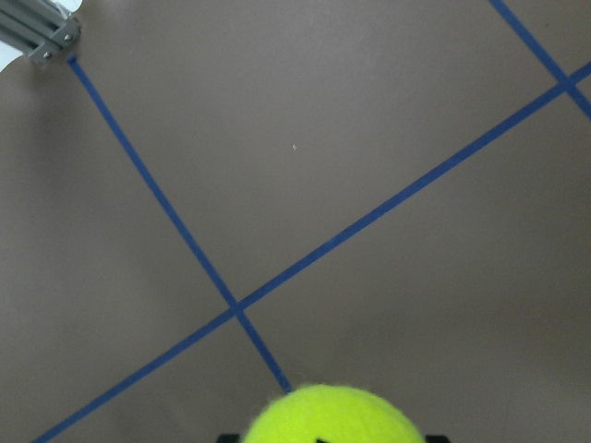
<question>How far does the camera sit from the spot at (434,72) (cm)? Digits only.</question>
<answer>42.2</answer>
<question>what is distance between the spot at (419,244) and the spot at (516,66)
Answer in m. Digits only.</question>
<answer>0.193</answer>
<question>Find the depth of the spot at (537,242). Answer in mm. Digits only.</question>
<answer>397</answer>
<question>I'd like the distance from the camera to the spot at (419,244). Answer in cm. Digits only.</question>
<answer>41.8</answer>
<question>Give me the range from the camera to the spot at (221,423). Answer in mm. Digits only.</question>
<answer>453</answer>
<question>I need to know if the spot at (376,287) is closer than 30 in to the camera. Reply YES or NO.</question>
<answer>YES.</answer>
